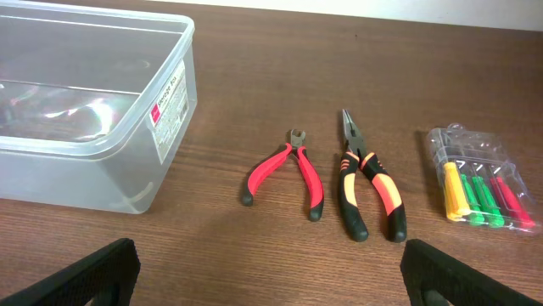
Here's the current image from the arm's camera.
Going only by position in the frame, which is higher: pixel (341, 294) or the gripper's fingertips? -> The gripper's fingertips.
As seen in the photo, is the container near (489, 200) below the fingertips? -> No.
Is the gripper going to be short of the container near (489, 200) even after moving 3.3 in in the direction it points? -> Yes.
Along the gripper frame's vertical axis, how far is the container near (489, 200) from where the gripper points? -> Down: 2.7 in.
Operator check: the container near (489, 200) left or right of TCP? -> right
